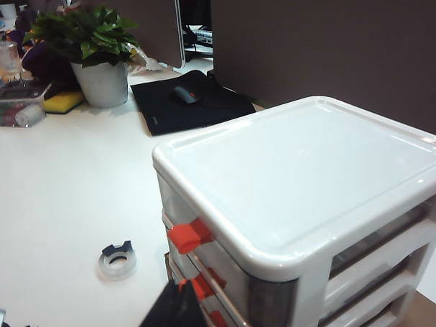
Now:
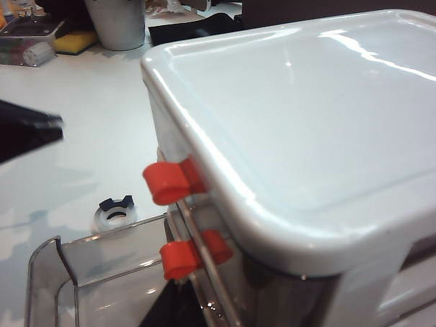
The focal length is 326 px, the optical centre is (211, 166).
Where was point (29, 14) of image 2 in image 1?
[17, 78]
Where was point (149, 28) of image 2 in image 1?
[132, 86]
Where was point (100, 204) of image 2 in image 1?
[103, 250]
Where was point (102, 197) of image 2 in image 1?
[103, 244]
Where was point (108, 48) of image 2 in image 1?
[95, 106]
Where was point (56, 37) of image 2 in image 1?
[45, 98]
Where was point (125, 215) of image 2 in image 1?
[125, 258]
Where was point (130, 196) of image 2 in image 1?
[129, 241]
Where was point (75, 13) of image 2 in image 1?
[62, 76]
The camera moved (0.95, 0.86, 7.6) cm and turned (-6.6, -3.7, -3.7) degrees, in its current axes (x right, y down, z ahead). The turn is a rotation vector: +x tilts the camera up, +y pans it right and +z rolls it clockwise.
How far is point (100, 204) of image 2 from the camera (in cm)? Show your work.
Match in image 1: (103, 250)
Lens distortion: small
Corrected for the turn = (103, 250) rotated by (6.6, 3.7, 3.7) degrees = (124, 204)
Parallax in x = 124 - 100 = 24 px
Pixels from centre = 124 - 211 = -87 px
Depth = (focal length * move right - pixels from centre * move ahead) / parallax = (326 * 0.95 - (-87) * 7.6) / 24 = (309.7 - (-661.2)) / 24 = 970.9 / 24 = 40.5 cm
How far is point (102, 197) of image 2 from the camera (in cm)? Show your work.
Match in image 1: (103, 244)
Lens distortion: small
Corrected for the turn = (103, 244) rotated by (6.6, 3.7, 3.7) degrees = (124, 198)
Parallax in x = 124 - 102 = 22 px
Pixels from centre = 124 - 211 = -87 px
Depth = (focal length * move right - pixels from centre * move ahead) / parallax = (326 * 0.95 - (-87) * 7.6) / 22 = (309.7 - (-661.2)) / 22 = 970.9 / 22 = 44.1 cm
